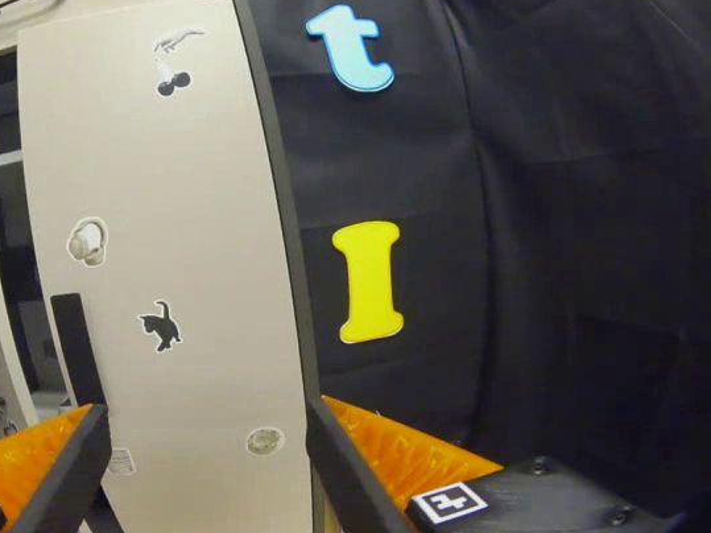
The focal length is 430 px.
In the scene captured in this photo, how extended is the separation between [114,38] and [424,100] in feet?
2.805

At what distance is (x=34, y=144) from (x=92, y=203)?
10.8 centimetres

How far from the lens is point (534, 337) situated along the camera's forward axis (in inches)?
40.61

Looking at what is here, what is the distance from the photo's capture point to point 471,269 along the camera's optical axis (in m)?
1.149

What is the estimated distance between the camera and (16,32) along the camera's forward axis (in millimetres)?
314

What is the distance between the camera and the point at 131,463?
424 mm

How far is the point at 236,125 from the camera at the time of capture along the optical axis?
1.344ft

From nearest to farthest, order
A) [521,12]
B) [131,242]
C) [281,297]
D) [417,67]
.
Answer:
[131,242], [281,297], [521,12], [417,67]

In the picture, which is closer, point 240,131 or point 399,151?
point 240,131

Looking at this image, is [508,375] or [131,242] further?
[508,375]

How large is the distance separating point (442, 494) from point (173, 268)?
387 mm

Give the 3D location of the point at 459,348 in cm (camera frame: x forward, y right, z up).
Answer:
(118.0, 31.1, -26.4)

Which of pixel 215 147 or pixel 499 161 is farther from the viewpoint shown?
pixel 499 161

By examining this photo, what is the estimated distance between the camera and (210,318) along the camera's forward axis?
1.392 ft

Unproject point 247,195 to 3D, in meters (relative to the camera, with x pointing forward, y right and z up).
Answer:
(0.421, -0.110, 0.083)

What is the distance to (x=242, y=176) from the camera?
41.7cm

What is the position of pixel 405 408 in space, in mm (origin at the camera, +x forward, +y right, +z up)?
(1163, 171, -453)

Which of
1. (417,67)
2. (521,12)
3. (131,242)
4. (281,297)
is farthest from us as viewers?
(417,67)

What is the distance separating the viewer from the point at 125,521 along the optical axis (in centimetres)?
43.8

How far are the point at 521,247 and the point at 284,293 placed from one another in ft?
2.616

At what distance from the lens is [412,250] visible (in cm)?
108.9

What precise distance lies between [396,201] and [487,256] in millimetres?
329

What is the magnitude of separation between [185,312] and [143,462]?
0.779 ft
